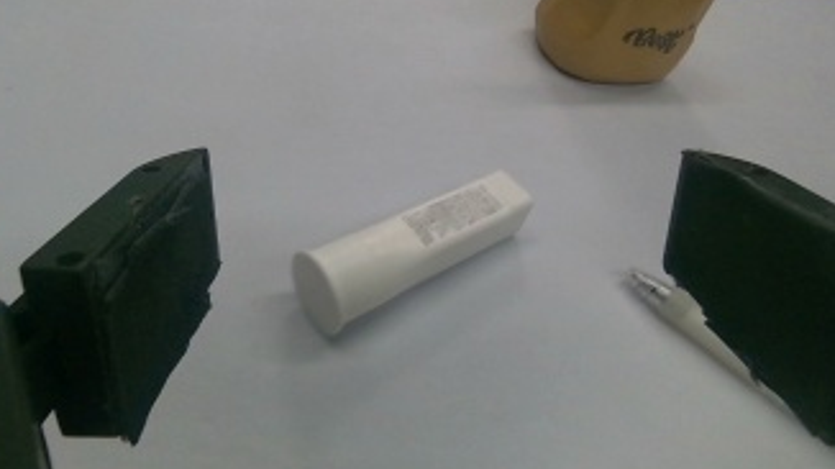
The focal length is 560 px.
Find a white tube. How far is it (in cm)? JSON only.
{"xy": [359, 270], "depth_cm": 16.5}
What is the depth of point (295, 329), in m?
0.17
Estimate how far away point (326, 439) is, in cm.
15.0
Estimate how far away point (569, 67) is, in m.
0.30
